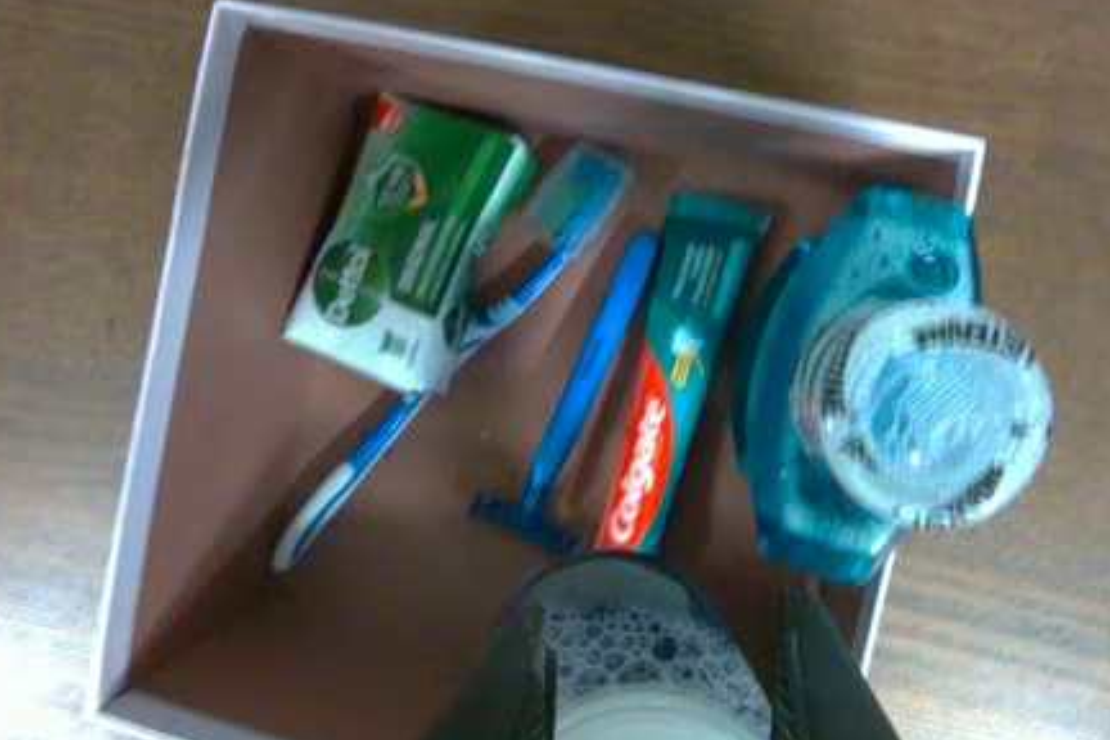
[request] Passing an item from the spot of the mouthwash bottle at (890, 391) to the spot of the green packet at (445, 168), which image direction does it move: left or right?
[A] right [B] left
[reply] B
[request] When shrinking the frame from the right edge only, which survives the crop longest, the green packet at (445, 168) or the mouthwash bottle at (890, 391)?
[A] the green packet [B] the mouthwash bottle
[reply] A
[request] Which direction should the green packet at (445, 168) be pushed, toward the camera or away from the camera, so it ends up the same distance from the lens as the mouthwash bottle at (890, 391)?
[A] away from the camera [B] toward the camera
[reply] B
